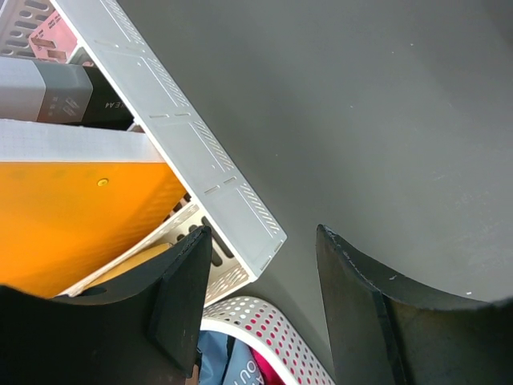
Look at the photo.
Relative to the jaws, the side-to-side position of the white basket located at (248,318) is 1.3 centimetres to the left.
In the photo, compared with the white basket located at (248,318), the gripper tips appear higher.
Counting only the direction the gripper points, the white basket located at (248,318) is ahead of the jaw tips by 2.4 centimetres.
